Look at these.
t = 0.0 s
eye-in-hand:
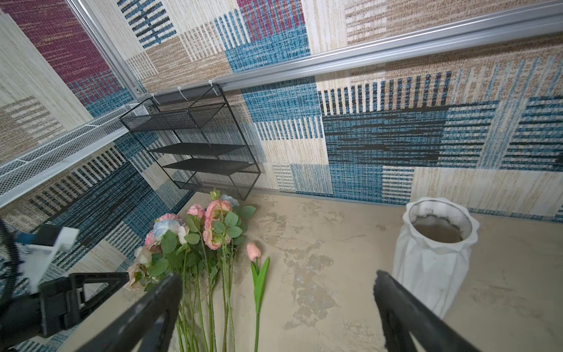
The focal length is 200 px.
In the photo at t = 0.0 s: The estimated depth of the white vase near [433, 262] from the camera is 232 millimetres.
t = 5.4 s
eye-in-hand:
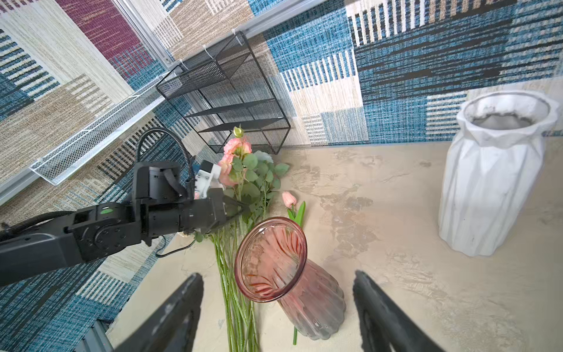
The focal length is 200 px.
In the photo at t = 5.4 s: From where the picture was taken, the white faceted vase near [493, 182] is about 220 millimetres away.
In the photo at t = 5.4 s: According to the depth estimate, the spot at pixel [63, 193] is 554 millimetres from the camera.
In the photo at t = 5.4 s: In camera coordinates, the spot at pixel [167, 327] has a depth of 66 millimetres.
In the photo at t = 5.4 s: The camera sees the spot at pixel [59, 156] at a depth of 500 millimetres.
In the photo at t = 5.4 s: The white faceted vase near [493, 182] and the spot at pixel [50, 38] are 961 millimetres apart.
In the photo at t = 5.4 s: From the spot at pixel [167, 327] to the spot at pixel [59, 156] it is 681 millimetres.
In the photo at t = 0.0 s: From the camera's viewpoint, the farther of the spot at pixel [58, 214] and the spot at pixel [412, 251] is the spot at pixel [58, 214].
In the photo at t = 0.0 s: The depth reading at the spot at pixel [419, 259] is 242 millimetres.
